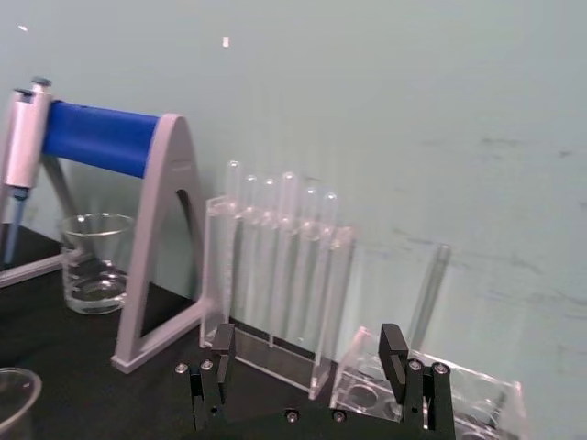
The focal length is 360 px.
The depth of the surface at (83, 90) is 565 mm.
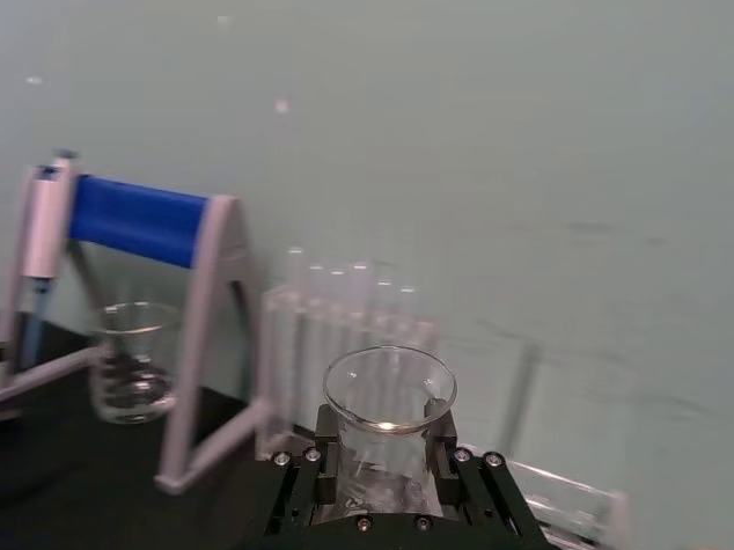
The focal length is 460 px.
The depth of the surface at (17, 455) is 447 mm.
